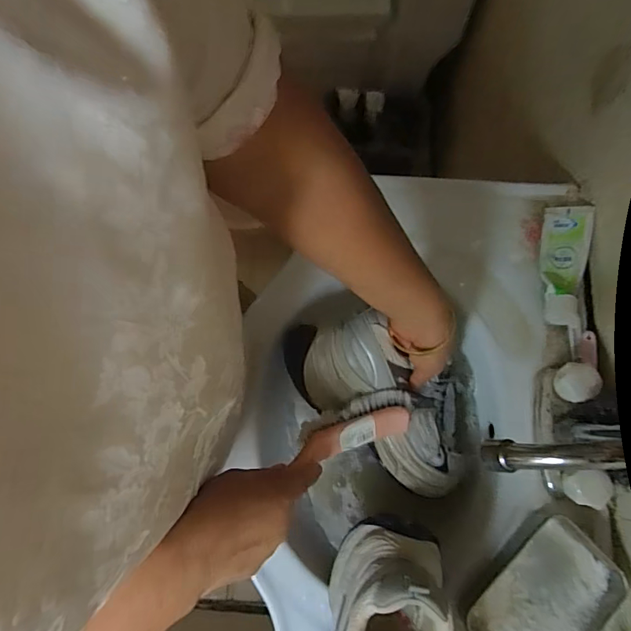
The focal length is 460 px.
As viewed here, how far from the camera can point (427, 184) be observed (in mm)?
553

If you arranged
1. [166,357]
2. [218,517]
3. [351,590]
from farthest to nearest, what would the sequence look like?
[351,590] > [218,517] > [166,357]

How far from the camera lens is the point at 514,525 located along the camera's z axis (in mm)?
488

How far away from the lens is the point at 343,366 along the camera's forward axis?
1.539 ft

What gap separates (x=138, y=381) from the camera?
18.3 centimetres

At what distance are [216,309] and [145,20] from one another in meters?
0.12

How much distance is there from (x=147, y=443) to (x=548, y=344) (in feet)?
1.55

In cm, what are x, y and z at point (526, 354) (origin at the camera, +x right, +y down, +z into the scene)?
(24.2, 4.4, 52.6)

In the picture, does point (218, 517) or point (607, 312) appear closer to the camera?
point (218, 517)

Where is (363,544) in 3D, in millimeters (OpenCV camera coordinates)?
(46, 218, 437)

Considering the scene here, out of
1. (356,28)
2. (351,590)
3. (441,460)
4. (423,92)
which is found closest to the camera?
(351,590)

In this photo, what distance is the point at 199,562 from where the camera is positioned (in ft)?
0.96

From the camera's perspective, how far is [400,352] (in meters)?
0.47

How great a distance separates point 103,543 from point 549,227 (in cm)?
55.5

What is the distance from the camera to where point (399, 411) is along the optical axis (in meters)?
0.46

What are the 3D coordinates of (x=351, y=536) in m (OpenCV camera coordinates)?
(0.036, 0.222, 0.460)

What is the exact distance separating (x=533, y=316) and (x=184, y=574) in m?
0.44

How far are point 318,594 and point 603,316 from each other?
42.8 centimetres

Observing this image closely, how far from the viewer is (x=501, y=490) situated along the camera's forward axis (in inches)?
20.15

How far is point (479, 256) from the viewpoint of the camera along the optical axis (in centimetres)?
54.5

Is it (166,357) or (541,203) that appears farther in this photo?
(541,203)

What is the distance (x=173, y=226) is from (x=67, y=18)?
68 millimetres
